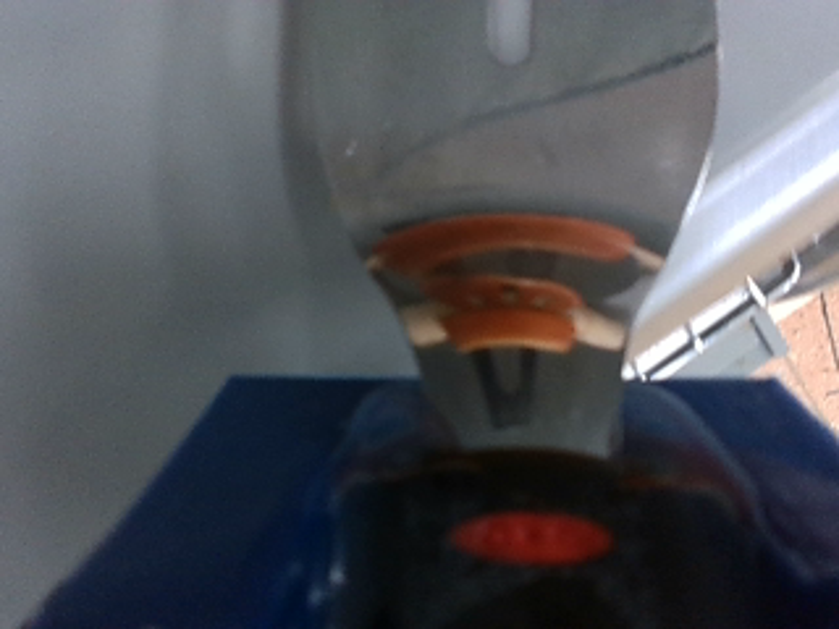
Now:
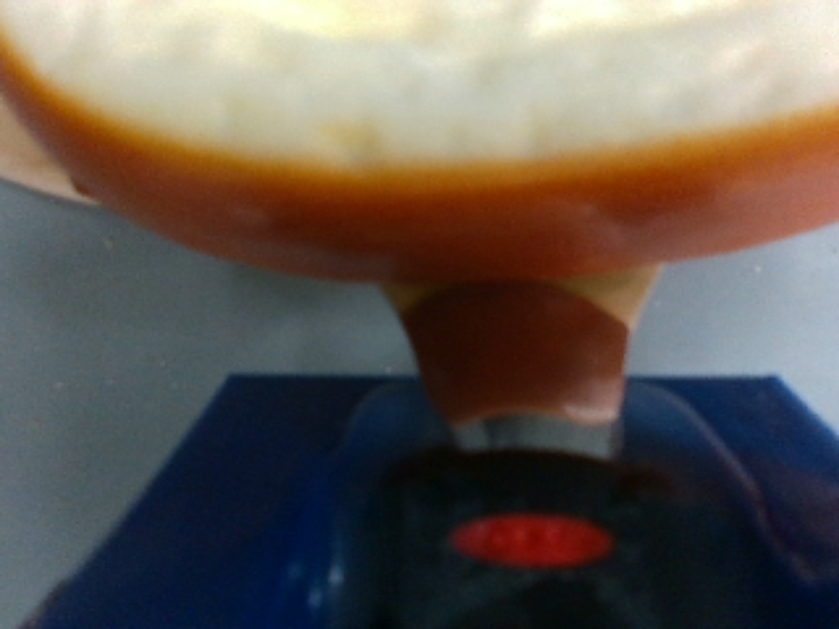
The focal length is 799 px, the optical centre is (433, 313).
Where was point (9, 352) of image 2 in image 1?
out of view
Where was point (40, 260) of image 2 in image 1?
out of view
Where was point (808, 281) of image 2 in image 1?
out of view
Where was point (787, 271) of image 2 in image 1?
out of view
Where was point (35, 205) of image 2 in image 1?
out of view
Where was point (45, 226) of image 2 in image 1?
out of view
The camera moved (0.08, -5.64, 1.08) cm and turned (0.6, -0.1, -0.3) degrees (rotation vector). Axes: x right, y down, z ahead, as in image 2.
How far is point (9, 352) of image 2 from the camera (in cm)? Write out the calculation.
Same point in image 1: out of view, so can't triangulate
Estimated depth: about 9.8 cm
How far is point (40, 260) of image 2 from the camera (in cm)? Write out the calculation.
Same point in image 1: out of view, so can't triangulate
Estimated depth: about 9.9 cm
